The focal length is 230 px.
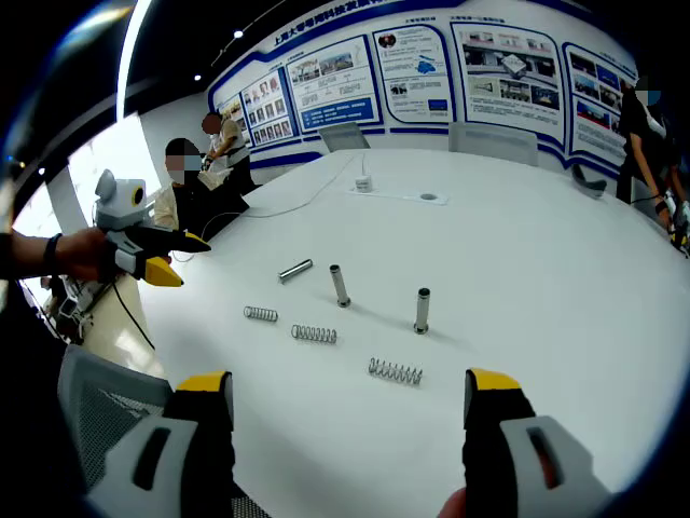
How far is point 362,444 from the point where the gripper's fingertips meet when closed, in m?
0.09

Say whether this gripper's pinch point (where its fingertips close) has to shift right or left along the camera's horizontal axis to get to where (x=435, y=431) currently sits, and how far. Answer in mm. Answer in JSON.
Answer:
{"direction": "right", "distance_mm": 68}

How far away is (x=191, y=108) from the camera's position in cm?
284.5

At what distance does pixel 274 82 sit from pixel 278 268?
3.24 meters

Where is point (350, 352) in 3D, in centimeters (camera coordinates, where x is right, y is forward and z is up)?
(0.1, 22.7, -8.9)

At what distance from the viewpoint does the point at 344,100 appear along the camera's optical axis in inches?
78.34

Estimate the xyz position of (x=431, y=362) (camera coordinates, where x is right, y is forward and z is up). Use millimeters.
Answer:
(81, 199, -93)

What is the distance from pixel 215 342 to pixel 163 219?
3.196 ft

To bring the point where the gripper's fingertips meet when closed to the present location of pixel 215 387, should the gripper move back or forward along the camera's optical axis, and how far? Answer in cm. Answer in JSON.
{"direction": "back", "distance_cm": 5.2}

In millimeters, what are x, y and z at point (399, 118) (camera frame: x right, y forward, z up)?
(488, 1834, 1461)

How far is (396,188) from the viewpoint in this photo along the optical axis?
560 millimetres

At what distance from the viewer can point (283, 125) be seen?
2642mm

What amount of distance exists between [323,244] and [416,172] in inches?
17.36

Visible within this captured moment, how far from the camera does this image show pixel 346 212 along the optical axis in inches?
19.27

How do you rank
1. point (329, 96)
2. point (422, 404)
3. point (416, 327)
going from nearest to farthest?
point (422, 404) < point (416, 327) < point (329, 96)

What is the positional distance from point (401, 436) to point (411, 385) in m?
0.05

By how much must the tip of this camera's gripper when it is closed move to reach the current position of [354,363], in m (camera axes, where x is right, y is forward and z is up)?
(0.001, 0.090, -0.035)

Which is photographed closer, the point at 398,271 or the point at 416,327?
the point at 416,327

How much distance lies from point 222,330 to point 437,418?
285 mm

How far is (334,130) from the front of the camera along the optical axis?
4.813 feet

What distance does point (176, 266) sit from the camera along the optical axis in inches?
18.48

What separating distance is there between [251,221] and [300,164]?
2760mm

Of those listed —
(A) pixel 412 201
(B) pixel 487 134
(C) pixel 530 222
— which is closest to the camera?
(C) pixel 530 222

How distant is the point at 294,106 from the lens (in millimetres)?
2339

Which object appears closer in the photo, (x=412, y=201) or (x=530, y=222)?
(x=530, y=222)

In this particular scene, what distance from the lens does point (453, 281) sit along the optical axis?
27.7cm
